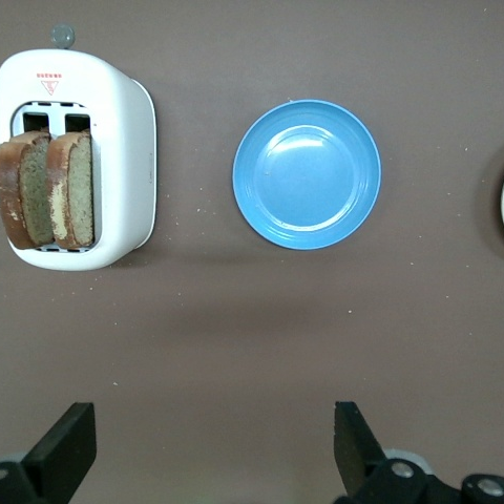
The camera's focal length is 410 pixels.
[request] From the camera's perspective, does the blue plate at 307,163 sit right or left of the hand?
[reply] right
[request] Does shifting the gripper rightward move it toward the bread at 22,156?
[reply] no
[request] Against the blue plate at 307,163, is the bread at 22,156 farther from or nearer to the camera? Reply farther or closer.
[reply] closer
[request] robot gripper, reach the blue plate at 307,163: which vertical image direction?
[reply] up
